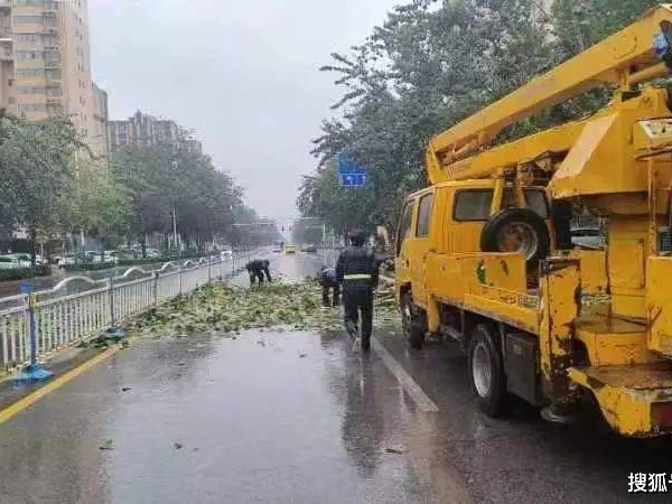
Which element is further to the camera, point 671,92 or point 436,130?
point 436,130

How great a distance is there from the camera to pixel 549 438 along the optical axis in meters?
5.80

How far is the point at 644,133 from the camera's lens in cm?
508

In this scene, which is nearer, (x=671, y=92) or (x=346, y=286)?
(x=671, y=92)

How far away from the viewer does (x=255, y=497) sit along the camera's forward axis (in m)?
4.63

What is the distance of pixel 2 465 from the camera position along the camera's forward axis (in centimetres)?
543

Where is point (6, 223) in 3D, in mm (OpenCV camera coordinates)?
(-15069, -1306, 34411)

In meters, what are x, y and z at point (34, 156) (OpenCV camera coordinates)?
(-12.91, -4.10, 32.20)

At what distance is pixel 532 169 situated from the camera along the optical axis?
8184 mm

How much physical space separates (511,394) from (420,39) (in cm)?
1557

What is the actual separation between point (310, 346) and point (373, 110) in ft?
38.7

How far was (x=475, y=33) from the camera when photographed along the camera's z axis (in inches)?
717

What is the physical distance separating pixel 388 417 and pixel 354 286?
4128 millimetres

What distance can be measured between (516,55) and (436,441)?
12.3 meters

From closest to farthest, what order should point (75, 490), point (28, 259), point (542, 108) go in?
point (75, 490), point (542, 108), point (28, 259)

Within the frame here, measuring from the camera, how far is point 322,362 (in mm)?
9707

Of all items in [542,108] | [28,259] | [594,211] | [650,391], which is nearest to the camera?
[650,391]

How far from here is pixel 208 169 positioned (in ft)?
234

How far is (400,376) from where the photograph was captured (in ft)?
28.1

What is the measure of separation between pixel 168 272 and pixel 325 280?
172 inches

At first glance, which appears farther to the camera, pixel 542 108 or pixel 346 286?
pixel 346 286

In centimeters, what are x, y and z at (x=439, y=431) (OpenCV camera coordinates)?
(84, 146, 607)

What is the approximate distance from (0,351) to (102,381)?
50.0 inches
